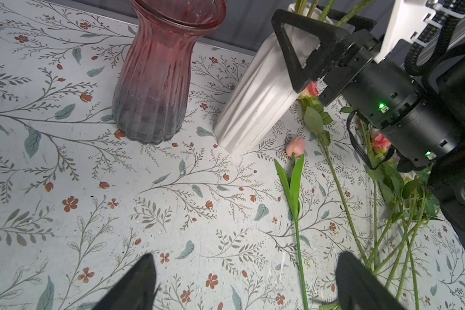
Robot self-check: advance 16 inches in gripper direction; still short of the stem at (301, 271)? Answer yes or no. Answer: no
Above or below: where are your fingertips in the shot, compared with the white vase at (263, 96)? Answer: The fingertips appear below the white vase at (263, 96) in the shot.
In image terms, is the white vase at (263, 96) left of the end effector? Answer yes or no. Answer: no
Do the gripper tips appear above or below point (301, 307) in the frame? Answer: In the frame, the gripper tips are above point (301, 307).
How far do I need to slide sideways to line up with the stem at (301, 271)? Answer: My estimate is 87 millimetres to the right.
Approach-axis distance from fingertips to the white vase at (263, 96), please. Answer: Around 238 millimetres forward.
